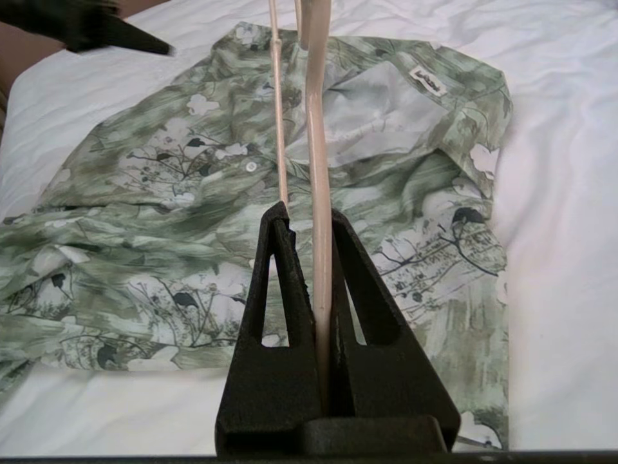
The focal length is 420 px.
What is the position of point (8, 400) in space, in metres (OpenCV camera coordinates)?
(-0.286, 0.160, 0.359)

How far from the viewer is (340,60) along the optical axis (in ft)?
1.683

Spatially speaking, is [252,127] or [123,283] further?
[252,127]

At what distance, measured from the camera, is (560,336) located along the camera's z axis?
29.3 cm

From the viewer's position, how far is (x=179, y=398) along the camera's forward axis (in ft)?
1.053

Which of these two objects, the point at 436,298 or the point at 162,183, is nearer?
the point at 436,298

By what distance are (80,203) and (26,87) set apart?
1.543 feet

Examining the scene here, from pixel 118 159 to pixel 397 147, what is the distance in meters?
0.353

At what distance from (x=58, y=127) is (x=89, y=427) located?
0.508 m

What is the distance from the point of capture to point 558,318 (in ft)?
0.987

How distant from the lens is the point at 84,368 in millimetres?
342

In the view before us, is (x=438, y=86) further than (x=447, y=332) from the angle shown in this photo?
Yes

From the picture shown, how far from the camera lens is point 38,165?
0.580m

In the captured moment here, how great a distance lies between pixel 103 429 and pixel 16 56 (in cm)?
161.1

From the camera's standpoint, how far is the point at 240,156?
1.532 ft

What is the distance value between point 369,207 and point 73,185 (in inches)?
14.65

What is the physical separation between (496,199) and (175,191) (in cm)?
33.7

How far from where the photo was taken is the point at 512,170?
38.9cm

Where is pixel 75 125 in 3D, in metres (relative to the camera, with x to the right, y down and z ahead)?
(-0.375, -0.170, 0.620)

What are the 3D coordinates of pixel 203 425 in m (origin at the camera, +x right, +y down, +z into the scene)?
(-0.081, 0.148, 0.305)

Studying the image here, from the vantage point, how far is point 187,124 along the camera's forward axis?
537 millimetres
